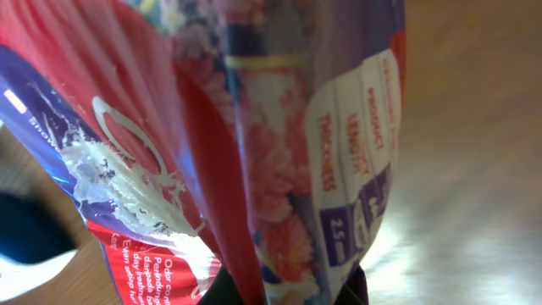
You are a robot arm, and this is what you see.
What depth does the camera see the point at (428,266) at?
I'd say 18.8 cm.

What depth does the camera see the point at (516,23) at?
I'd say 13.9 cm.

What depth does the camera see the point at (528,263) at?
I'd say 16.6 cm.

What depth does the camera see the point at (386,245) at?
I'd say 19.5 cm.

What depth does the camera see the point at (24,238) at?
I'd say 30.6 cm.

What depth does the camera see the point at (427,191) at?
I'd say 17.5 cm.

